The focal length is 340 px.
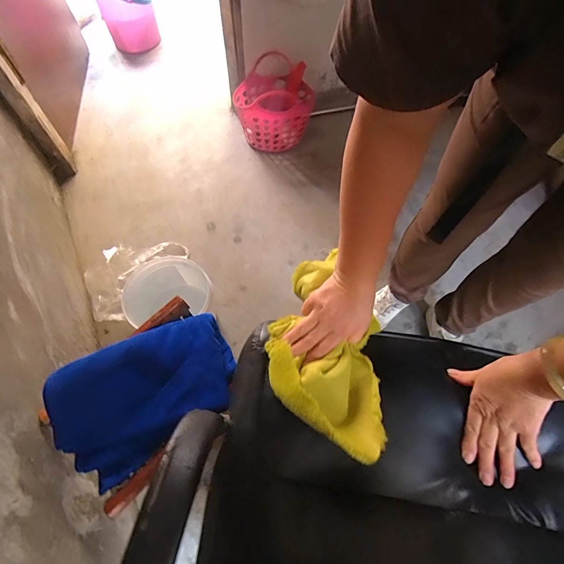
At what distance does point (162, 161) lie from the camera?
4.363ft

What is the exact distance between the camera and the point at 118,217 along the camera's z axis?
1.170 m

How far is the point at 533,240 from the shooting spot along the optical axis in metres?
0.662

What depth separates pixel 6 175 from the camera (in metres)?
0.892

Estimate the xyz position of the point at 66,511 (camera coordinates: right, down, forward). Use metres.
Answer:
(-0.364, 0.389, 0.575)

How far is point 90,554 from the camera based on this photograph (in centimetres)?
57.5

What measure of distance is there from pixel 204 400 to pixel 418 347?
366 millimetres

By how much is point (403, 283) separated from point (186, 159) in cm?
96.9

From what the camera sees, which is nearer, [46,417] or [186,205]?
[46,417]

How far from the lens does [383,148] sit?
0.374 metres

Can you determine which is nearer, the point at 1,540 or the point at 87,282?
the point at 1,540

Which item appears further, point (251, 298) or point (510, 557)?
point (251, 298)

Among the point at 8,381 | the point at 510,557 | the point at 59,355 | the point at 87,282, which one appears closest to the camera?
the point at 510,557

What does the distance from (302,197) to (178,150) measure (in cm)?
56.3

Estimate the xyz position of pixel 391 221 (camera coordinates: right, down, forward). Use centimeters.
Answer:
(13.6, -7.5, 42.1)

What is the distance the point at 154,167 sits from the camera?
4.300 ft

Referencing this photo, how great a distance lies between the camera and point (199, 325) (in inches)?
25.37

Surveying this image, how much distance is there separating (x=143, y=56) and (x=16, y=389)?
1.944 meters

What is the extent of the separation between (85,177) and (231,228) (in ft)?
2.059

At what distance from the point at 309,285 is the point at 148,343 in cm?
31.6

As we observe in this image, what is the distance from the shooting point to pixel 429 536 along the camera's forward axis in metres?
0.411

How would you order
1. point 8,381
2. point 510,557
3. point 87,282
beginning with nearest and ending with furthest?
point 510,557 → point 8,381 → point 87,282

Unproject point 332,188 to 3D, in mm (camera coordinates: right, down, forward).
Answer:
(187, -350, 1264)
